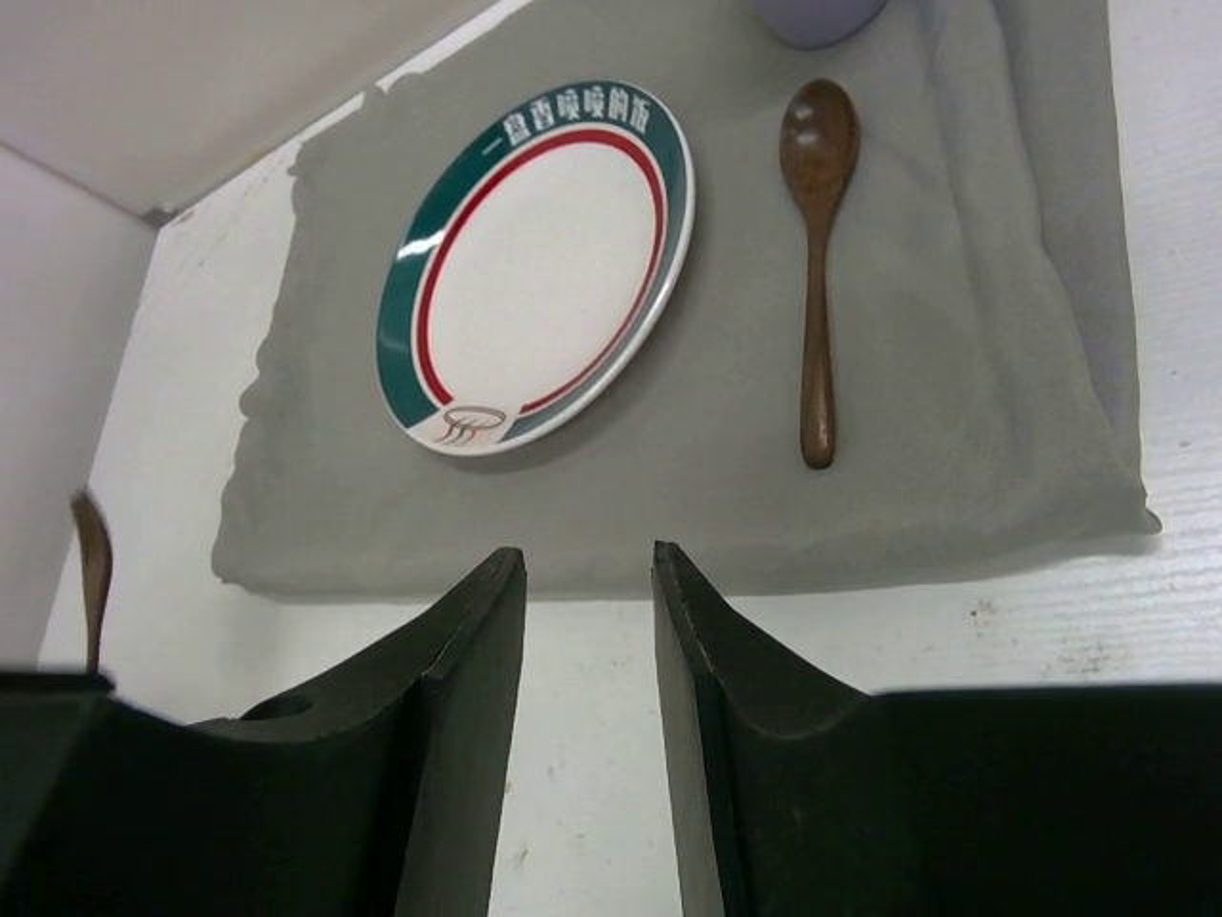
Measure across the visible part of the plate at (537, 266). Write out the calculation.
Physical span ~ 19.5 cm
Edge pixels: (422, 444), (648, 92)
Span in pixels = sqrt((648 - 422)**2 + (444 - 92)**2) = 418 px
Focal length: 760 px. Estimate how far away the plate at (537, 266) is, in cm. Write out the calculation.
Distance = focal length * physical span / span in pixels = 760 * 19.5 / 418 = 35.5 cm
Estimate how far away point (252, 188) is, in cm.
65.6
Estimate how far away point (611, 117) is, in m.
0.37
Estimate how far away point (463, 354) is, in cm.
39.3
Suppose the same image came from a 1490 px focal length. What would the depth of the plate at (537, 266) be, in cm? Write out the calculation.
Distance = focal length * physical span / span in pixels = 1490 * 19.5 / 418 = 69.5 cm
